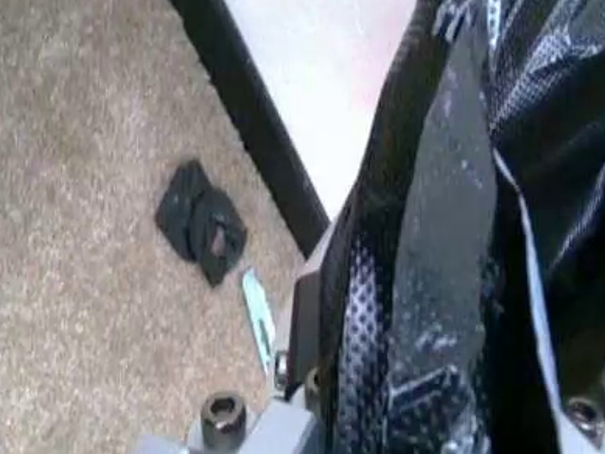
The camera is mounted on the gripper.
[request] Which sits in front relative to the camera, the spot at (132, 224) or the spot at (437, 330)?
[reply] The spot at (437, 330).
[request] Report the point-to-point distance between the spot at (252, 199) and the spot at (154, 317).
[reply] Roughly 132 mm.
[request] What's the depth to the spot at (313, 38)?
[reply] Roughly 392 mm.
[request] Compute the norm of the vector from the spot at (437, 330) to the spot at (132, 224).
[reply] Roughly 351 mm.
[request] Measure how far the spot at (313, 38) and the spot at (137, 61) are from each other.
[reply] Roughly 137 mm.
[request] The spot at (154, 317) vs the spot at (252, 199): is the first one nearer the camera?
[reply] Yep.
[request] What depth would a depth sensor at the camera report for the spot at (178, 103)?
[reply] Roughly 427 mm.
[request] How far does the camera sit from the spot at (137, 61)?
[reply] Roughly 401 mm.
